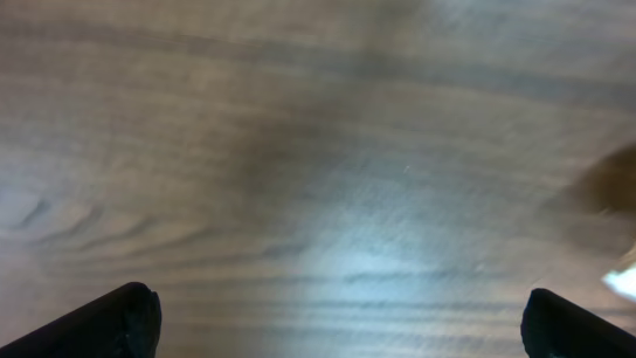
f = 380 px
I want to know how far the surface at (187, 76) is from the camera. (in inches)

7 in

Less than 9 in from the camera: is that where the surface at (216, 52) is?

yes

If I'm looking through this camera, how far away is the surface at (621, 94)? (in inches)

5 in

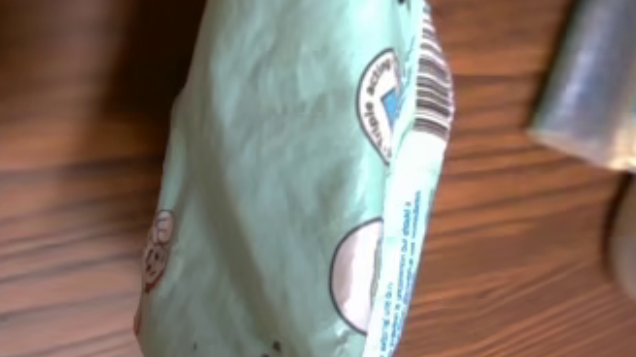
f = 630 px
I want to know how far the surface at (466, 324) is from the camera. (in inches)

8 in

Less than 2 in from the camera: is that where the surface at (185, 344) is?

no

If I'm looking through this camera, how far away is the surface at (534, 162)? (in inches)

7 in

